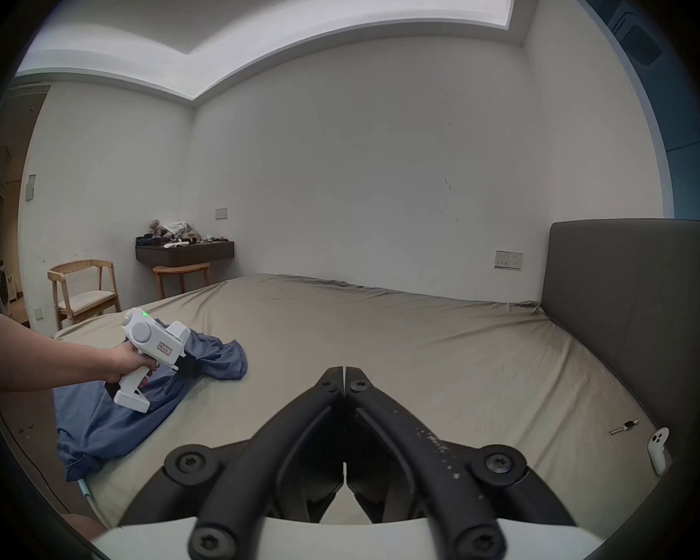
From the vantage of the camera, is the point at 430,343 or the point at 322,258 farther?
the point at 322,258

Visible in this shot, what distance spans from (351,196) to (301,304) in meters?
0.721

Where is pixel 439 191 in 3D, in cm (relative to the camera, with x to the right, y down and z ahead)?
(50.9, -49.6, 112.8)

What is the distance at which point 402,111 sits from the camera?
3.551 feet

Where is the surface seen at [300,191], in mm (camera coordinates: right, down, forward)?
(-337, -598, 1414)

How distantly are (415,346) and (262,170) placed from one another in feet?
5.209

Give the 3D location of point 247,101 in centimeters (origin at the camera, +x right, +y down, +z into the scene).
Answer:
(-91.5, -158.4, 141.6)

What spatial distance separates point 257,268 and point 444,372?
1535 millimetres

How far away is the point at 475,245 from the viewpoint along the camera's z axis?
3.662 ft

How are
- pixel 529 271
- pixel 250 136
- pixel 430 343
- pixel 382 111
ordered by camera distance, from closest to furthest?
pixel 430 343, pixel 529 271, pixel 382 111, pixel 250 136

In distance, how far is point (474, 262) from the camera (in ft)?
3.733

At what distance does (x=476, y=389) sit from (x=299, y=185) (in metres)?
1.479

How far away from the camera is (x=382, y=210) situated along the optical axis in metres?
1.258

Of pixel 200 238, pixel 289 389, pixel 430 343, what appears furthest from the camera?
pixel 200 238

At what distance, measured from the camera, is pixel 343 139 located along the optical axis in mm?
1241

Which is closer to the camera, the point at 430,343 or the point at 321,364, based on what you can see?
the point at 321,364

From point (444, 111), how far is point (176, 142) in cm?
257.9

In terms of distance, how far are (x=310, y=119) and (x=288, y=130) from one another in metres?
0.190

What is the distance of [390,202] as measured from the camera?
1.235 meters

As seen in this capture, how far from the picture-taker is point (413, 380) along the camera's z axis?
0.518 m

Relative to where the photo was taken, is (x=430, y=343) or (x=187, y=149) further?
(x=187, y=149)

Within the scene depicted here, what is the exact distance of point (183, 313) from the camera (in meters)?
0.801

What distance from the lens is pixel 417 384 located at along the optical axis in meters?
0.501
